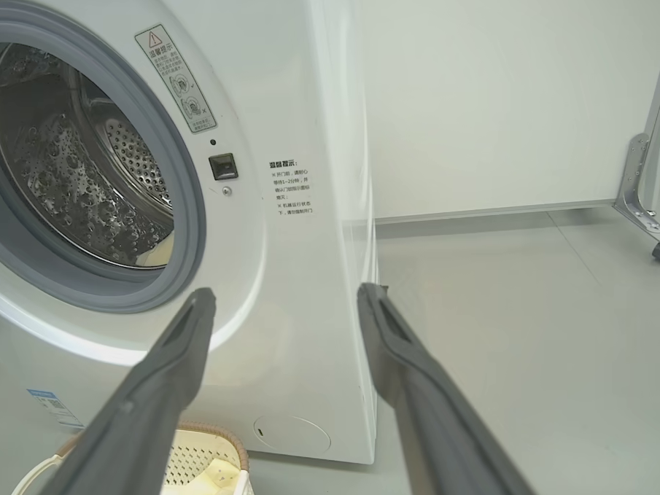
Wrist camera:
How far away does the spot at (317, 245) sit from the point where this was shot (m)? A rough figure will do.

0.31 meters

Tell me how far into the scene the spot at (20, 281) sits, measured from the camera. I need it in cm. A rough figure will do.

42 centimeters

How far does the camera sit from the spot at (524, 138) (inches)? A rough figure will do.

32 inches

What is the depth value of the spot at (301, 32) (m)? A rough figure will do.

0.23 meters

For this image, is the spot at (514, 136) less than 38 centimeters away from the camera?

no

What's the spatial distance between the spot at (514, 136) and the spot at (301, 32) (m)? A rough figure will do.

0.72 meters

